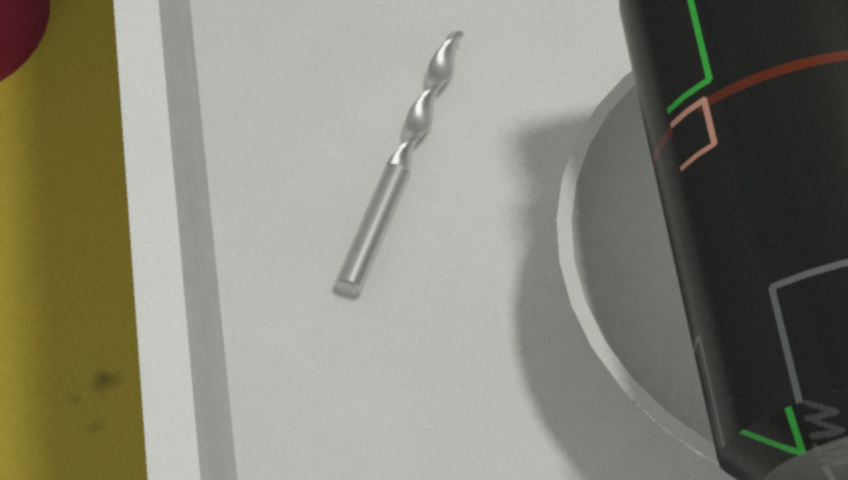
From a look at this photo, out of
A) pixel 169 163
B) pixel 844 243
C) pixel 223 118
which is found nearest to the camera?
pixel 169 163

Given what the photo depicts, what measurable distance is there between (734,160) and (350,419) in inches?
4.35

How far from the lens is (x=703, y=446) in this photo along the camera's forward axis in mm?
335

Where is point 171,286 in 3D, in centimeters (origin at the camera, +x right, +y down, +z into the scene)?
(-3.6, 0.7, 25.5)

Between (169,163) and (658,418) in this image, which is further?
(658,418)

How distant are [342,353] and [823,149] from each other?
4.97 inches

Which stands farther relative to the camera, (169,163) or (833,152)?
(833,152)

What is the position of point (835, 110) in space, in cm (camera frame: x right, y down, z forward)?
(6.9, -2.2, 29.7)

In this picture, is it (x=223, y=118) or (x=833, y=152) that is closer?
(x=833, y=152)

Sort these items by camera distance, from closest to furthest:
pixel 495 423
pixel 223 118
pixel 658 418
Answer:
pixel 658 418, pixel 495 423, pixel 223 118

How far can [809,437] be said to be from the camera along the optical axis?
11.29 inches

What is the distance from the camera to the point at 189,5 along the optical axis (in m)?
0.422

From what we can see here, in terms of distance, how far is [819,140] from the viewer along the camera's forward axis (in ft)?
0.971

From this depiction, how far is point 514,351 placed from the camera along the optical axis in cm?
38.1

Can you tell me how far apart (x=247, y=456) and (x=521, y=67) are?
117 mm

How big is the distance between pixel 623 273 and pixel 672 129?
66mm

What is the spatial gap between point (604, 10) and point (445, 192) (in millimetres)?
65

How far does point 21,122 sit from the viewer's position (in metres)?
0.414

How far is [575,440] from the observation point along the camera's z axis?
14.59 inches

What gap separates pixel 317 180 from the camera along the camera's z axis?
0.403 metres

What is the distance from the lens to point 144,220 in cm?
26.0

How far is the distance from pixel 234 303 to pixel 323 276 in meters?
0.020

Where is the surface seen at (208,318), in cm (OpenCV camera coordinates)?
(-3.9, 1.4, 32.2)
